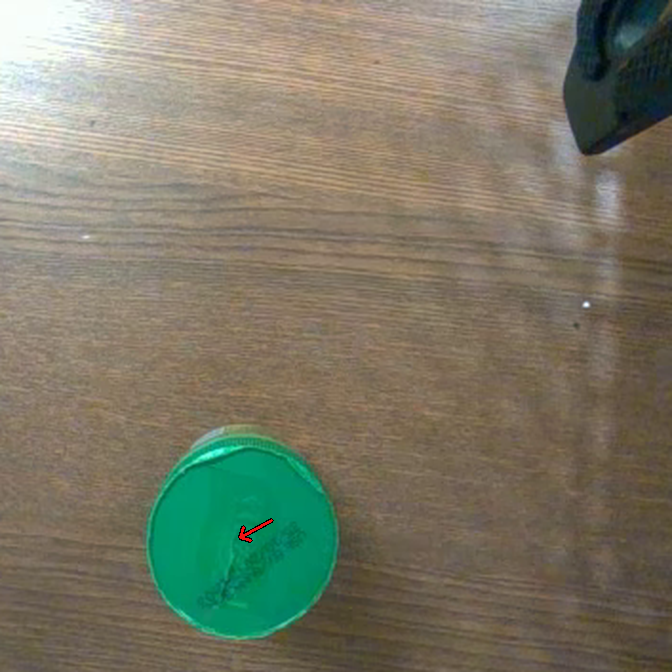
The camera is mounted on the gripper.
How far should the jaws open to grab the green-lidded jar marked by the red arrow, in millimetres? 66 millimetres wide.
